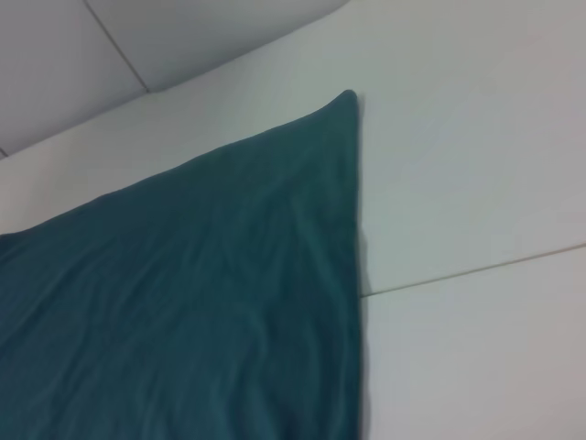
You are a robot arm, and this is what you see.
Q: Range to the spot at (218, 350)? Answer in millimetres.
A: 403 mm or so.
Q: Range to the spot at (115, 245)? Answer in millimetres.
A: 604 mm or so.
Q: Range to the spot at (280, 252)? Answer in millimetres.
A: 456 mm or so.
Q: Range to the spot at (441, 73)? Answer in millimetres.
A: 551 mm or so.
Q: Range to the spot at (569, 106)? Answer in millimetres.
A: 427 mm or so.
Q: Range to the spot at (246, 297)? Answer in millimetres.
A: 433 mm or so.
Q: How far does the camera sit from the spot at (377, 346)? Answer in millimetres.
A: Depth: 342 mm.
